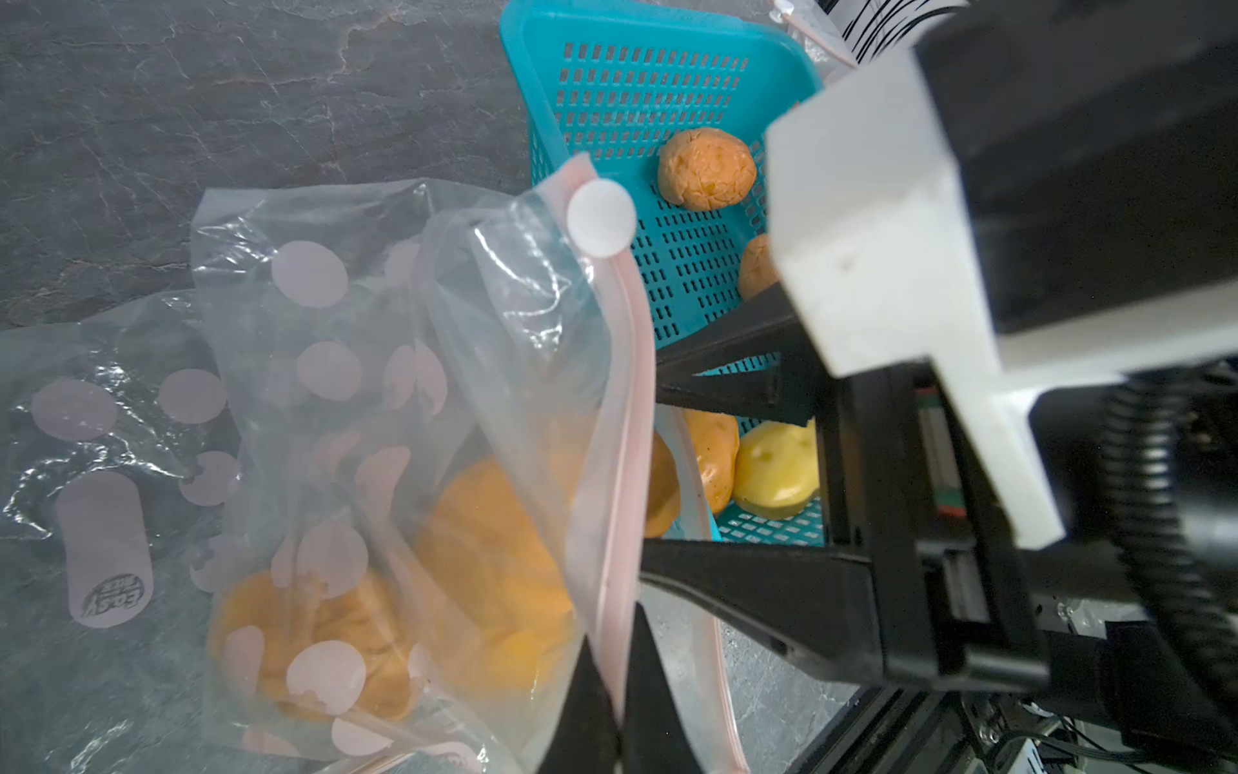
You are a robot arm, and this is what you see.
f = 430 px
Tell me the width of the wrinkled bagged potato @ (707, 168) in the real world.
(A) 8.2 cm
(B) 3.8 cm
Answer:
A
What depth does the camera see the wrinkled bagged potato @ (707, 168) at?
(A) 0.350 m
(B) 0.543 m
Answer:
A
